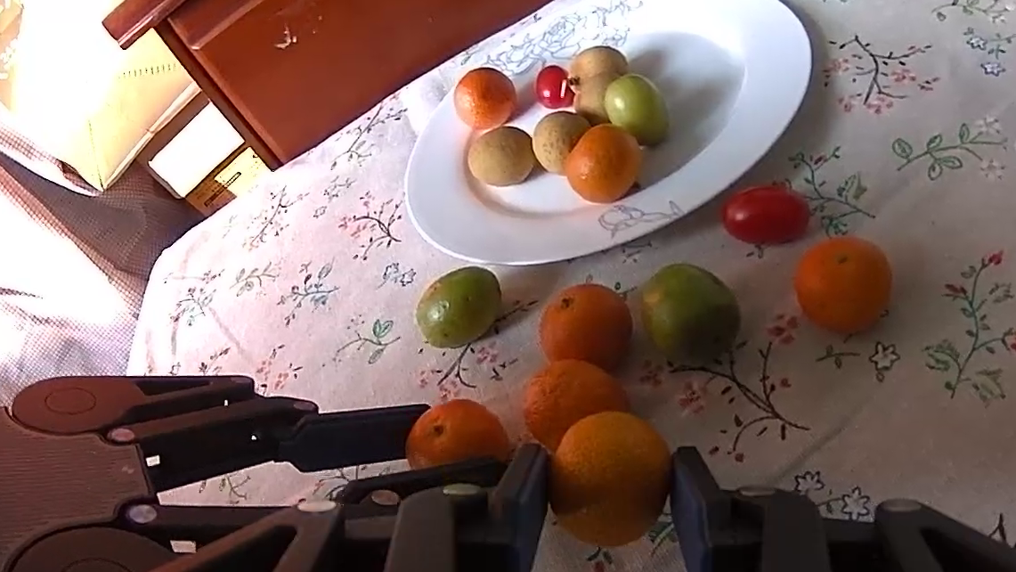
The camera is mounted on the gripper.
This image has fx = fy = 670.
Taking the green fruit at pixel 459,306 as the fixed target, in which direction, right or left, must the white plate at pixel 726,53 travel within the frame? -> Left
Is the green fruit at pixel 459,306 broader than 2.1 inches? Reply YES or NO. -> NO
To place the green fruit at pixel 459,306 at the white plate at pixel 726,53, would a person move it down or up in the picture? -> Up
